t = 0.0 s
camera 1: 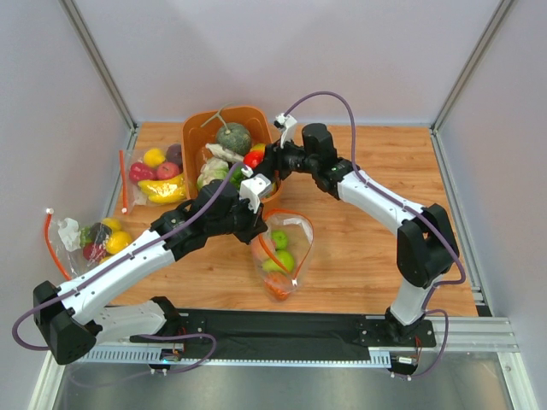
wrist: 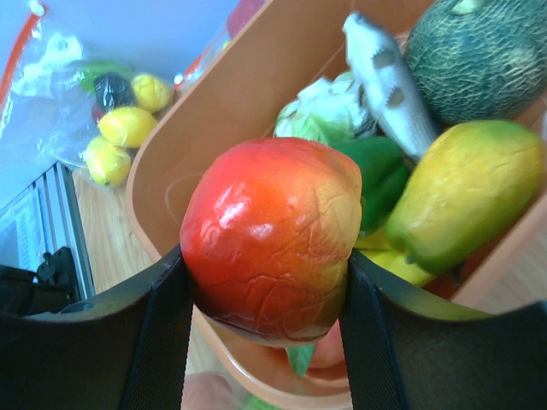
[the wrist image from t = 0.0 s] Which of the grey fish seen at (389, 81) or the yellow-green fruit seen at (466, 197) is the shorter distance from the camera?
The closer one is the yellow-green fruit.
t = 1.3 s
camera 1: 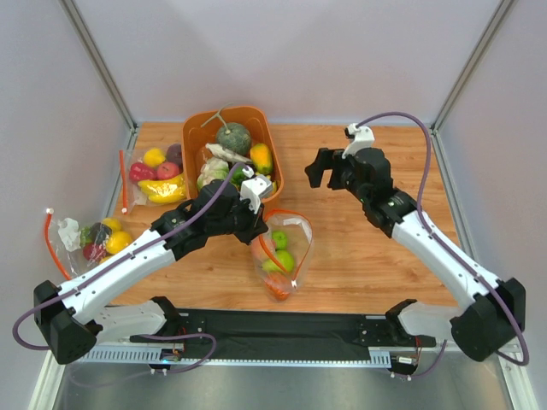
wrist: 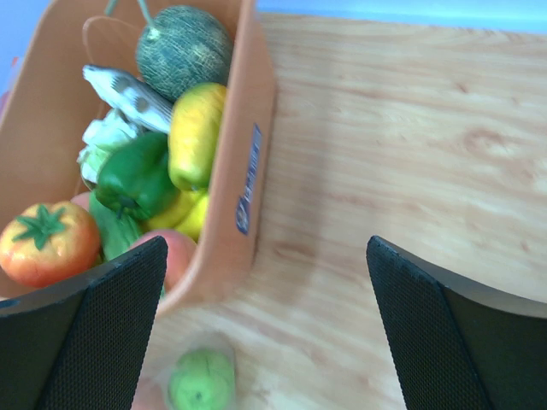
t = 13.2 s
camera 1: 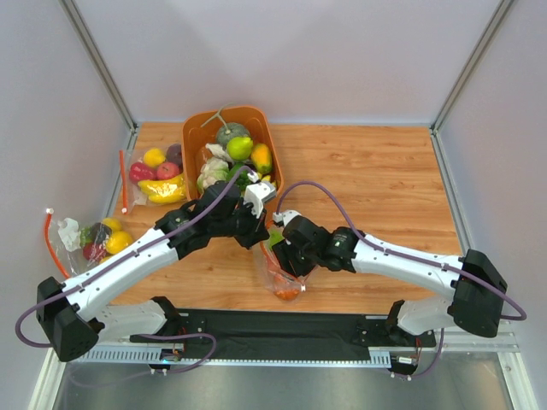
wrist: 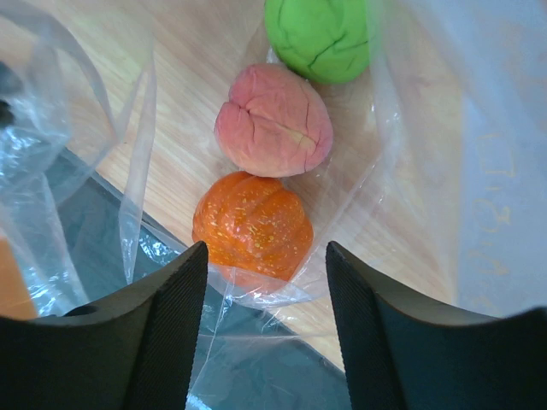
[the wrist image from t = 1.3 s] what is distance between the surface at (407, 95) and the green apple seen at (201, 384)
Best guess: 40.4 cm.
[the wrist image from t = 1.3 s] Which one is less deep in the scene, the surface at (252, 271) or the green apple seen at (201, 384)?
the green apple seen at (201, 384)
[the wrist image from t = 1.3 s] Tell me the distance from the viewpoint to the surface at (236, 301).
Roughly 39.6 cm.
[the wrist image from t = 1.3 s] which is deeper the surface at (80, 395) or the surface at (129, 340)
The surface at (129, 340) is deeper.
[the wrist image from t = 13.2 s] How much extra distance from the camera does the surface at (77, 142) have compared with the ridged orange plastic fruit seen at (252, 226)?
It's 8.3 cm farther away.
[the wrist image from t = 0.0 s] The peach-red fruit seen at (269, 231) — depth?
9.8 cm from the camera.
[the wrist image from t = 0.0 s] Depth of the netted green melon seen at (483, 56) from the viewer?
It's 24.0 cm away.
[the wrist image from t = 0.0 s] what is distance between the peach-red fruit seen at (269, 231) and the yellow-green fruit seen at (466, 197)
Around 13.7 cm.
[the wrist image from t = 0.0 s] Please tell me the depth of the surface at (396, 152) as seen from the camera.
About 25.3 cm from the camera.
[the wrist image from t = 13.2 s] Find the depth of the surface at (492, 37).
I'd estimate 19.3 cm.
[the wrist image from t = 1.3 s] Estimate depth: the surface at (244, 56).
Depth: 29.7 cm.
